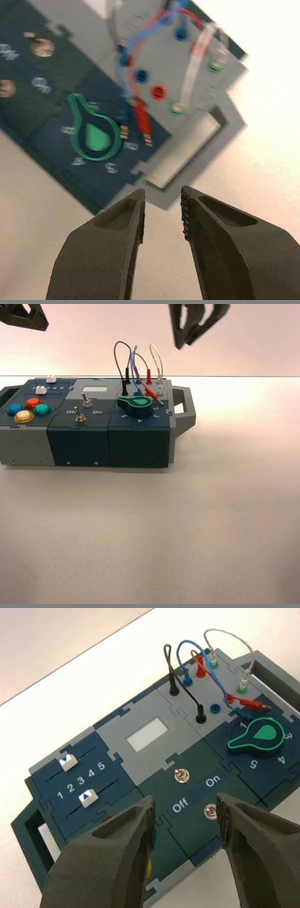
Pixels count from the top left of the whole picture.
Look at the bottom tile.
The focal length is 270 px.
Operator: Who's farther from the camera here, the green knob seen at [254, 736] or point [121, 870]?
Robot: That's the green knob seen at [254, 736].
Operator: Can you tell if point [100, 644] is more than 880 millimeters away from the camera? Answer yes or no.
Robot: no
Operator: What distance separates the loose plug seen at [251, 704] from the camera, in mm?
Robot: About 314 millimeters.
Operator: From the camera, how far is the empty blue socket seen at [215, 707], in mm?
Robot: Somewhere near 338 millimeters.
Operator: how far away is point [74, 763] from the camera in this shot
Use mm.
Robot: 340 millimeters from the camera.
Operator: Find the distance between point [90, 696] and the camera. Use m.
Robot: I'd estimate 0.496 meters.
